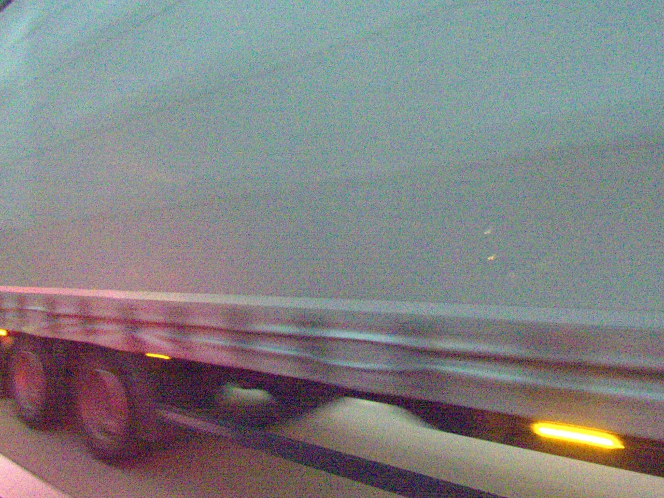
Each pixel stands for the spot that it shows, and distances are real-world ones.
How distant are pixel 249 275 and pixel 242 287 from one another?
15 cm

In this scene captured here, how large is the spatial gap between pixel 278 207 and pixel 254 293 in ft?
1.43

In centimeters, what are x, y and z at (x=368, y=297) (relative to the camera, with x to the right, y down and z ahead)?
(15, 19, 212)

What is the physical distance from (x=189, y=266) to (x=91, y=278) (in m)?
1.19

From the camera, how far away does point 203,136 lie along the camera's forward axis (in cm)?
290

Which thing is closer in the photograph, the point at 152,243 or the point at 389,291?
the point at 389,291

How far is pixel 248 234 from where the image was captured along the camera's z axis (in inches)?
107

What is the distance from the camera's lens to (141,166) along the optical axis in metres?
3.21

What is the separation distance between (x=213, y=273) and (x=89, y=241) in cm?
141

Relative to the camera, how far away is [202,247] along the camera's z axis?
9.50 ft

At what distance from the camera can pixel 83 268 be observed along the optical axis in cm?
368

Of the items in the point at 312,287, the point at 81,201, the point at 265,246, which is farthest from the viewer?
the point at 81,201

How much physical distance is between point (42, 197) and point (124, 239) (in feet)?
4.07

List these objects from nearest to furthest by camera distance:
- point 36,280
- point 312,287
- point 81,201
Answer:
point 312,287
point 81,201
point 36,280

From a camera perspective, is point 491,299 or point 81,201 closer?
point 491,299

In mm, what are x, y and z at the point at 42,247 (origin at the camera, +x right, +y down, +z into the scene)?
(-2394, -13, 4084)

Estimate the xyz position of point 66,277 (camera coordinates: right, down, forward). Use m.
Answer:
(-2.05, 0.21, 3.82)

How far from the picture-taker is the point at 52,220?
3974 mm

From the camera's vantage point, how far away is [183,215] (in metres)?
3.01

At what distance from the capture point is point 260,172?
2.62m

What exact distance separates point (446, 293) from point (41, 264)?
353 cm

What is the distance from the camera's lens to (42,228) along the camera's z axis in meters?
4.09

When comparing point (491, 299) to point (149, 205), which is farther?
point (149, 205)
